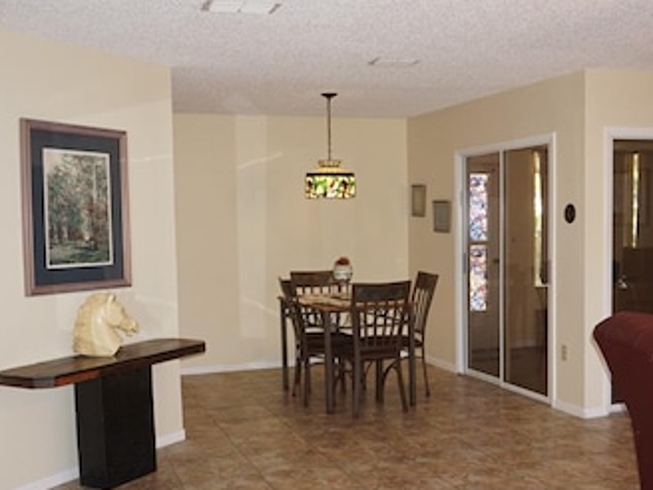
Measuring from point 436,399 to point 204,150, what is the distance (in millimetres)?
3094

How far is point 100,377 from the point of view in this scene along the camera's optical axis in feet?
14.5

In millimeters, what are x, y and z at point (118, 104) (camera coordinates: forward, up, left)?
(5004, 793, 1179)

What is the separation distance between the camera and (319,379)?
751cm

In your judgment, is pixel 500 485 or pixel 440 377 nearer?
pixel 500 485

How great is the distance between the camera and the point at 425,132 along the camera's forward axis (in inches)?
319

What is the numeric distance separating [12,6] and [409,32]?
1.94 metres

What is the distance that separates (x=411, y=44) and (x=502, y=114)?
79.3 inches

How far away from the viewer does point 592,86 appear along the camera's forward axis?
5718 mm

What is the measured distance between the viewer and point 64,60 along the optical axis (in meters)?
4.66

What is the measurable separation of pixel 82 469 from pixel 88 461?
0.26ft

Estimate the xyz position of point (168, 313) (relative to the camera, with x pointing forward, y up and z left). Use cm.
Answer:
(530, -42, 96)

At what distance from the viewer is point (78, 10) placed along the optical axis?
4.03 metres

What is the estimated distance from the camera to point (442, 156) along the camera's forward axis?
306 inches

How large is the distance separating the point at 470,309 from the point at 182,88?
3.07 meters

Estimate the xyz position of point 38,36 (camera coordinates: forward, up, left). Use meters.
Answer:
(4.48, 1.05, 1.45)

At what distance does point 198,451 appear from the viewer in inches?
204

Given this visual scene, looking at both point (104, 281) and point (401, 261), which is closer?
point (104, 281)

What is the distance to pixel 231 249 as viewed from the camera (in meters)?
7.96

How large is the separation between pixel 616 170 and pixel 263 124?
11.1ft

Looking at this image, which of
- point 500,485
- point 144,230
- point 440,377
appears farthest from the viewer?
point 440,377

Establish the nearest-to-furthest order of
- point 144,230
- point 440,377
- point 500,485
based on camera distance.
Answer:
point 500,485
point 144,230
point 440,377
